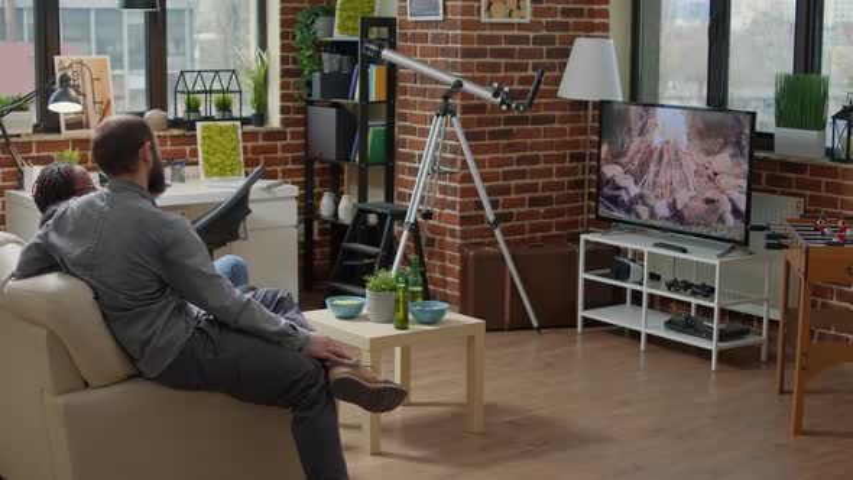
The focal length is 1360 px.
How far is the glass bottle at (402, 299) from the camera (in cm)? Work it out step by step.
Edges: (401, 268), (401, 330)
Actual span: about 22.1 cm
Span in the image = 330 - 268 = 62 px
Distance from the camera = focal length * actual span / span in the image = 1360 * 22.1 / 62 = 484.8 cm
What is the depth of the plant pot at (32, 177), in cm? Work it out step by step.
Edges: (38, 165), (25, 192)
Actual span: about 14.6 cm
Span in the image = sqrt((38 - 25)^2 + (192 - 165)^2) = 30 px
Distance from the camera = focal length * actual span / span in the image = 1360 * 14.6 / 30 = 661.9 cm
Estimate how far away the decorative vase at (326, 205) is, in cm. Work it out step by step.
Edges: (327, 191), (327, 219)
Actual span: about 15.7 cm
Span in the image = 219 - 191 = 28 px
Distance from the camera = focal length * actual span / span in the image = 1360 * 15.7 / 28 = 762.6 cm
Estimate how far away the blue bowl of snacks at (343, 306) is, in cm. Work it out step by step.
Edges: (326, 303), (365, 303)
Actual span: about 14.5 cm
Span in the image = 365 - 326 = 39 px
Distance from the camera = focal length * actual span / span in the image = 1360 * 14.5 / 39 = 505.6 cm
